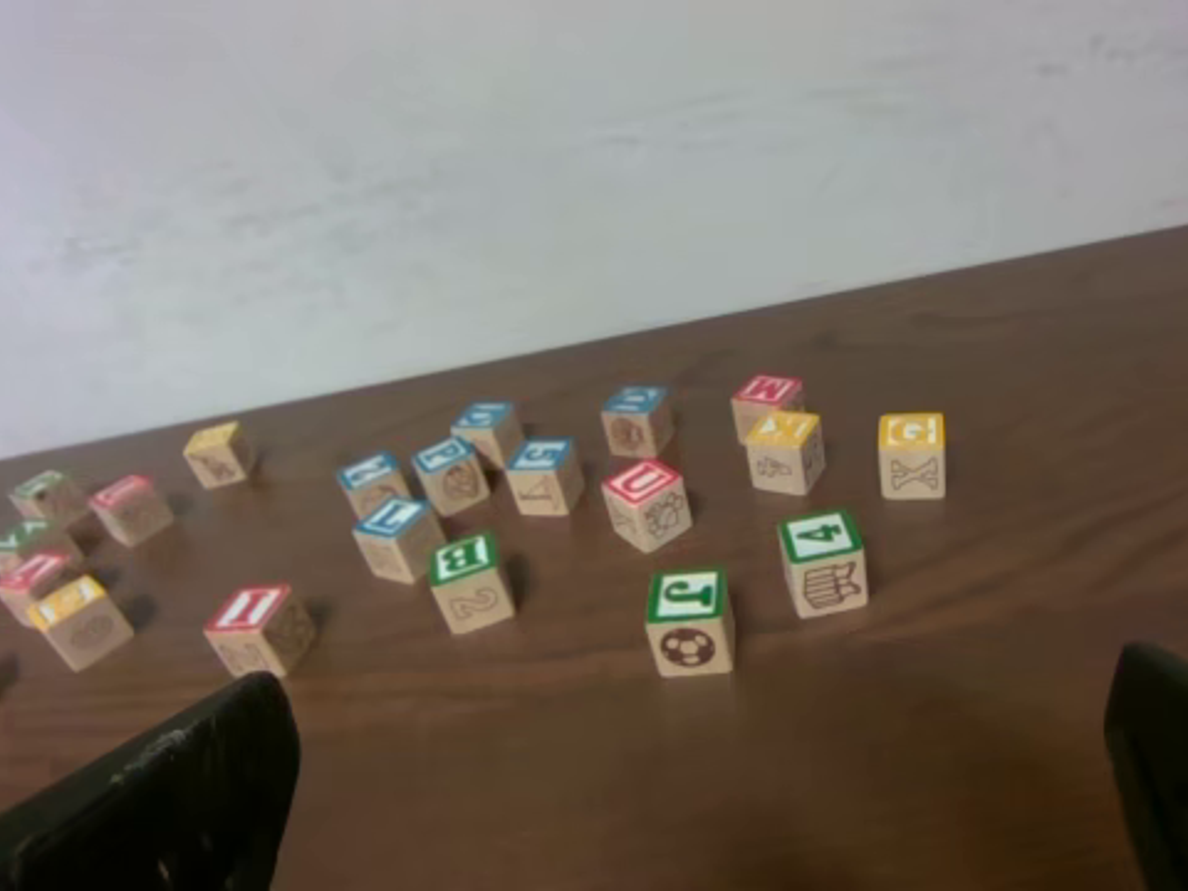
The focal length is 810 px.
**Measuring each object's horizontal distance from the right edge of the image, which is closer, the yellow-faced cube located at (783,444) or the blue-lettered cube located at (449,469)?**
The yellow-faced cube.

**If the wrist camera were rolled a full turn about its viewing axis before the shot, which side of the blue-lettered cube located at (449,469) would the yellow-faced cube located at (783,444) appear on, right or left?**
Right.

